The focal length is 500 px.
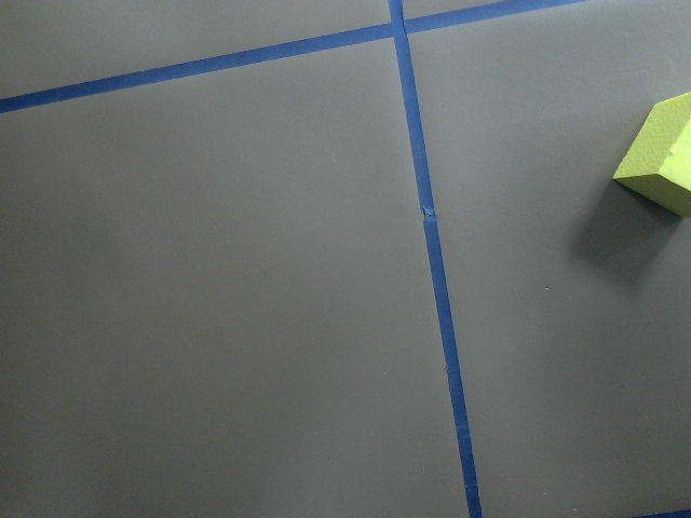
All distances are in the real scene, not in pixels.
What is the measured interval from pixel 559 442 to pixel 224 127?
344 mm

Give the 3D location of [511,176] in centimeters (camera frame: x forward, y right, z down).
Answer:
(36.3, 11.9, -6.2)

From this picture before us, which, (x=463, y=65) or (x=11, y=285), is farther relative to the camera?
(x=11, y=285)

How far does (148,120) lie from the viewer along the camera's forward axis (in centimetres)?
36.9

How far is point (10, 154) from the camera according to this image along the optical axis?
14.76 inches

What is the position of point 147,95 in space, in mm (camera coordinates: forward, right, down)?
(367, -145, -122)

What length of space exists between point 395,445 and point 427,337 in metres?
0.087

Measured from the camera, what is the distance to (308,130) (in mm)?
365

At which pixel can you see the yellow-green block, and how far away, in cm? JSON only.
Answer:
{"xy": [662, 157], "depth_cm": 30.7}

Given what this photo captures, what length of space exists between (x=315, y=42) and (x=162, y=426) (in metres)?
0.312

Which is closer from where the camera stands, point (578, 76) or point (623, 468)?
point (578, 76)

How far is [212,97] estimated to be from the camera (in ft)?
1.200

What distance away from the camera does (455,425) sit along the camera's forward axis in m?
0.381

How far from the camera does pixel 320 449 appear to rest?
0.387m

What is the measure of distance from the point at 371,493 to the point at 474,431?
9.3 centimetres

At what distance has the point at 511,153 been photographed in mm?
361

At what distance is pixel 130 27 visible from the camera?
1.191 ft

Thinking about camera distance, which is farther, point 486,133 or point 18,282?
point 18,282
